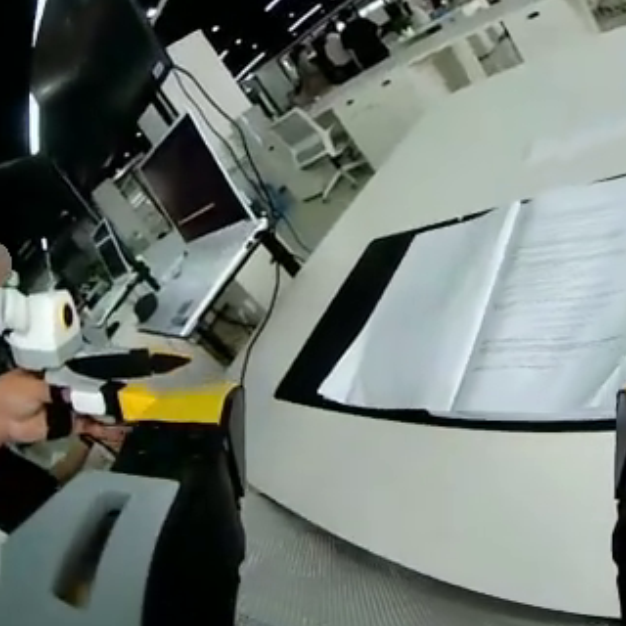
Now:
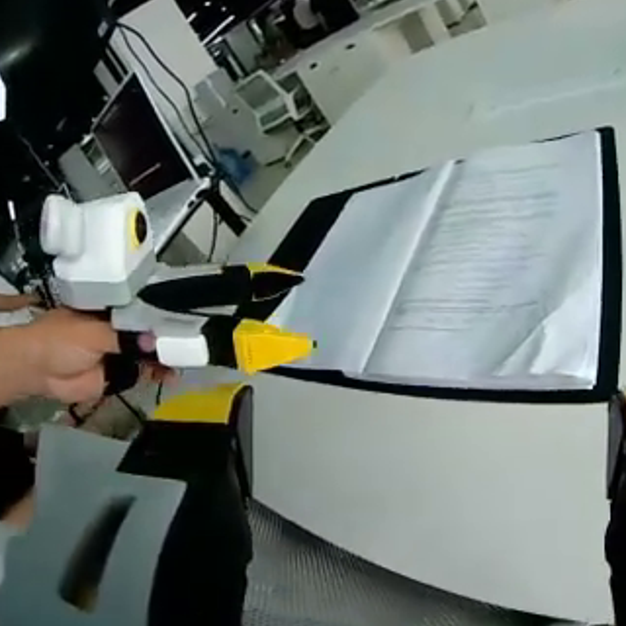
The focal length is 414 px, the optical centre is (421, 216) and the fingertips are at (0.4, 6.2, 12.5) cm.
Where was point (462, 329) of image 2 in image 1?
[548, 366]
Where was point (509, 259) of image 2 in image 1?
[587, 297]
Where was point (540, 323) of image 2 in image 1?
[624, 357]
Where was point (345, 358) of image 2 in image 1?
[430, 398]
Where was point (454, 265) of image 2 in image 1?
[534, 304]
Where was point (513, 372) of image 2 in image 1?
[602, 404]
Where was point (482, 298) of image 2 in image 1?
[564, 336]
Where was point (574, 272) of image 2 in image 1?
out of view
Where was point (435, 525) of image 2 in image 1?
[531, 549]
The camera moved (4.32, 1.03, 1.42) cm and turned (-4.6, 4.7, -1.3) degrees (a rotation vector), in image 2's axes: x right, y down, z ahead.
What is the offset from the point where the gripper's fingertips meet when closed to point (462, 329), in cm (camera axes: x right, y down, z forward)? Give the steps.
Same point in image 1: (548, 366)
Lens distortion: too large to triangulate
Depth: about 30.9 cm
Right of the camera: about 3.1 cm
Down from the camera: about 8.7 cm
Offset = (right, down, depth) - fingertips = (3.1, 8.7, 30.9) - (0.4, 6.2, 12.5) = (2.7, 2.5, 18.4) cm
Between the fingers? no
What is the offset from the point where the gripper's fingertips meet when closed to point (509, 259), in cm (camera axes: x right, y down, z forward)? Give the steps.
Same point in image 1: (587, 297)
Lens distortion: too large to triangulate
Depth: about 34.6 cm
Right of the camera = (x - centre x) * depth / focal length = (509 - 421) * 34.6 / 414 = 7.4 cm
Down from the camera = (y - centre y) * depth / focal length = (259 - 216) * 34.6 / 414 = 3.6 cm
Offset = (right, down, depth) - fingertips = (7.4, 3.6, 34.6) - (0.4, 6.2, 12.5) = (7.0, -2.6, 22.1) cm
Between the fingers? no
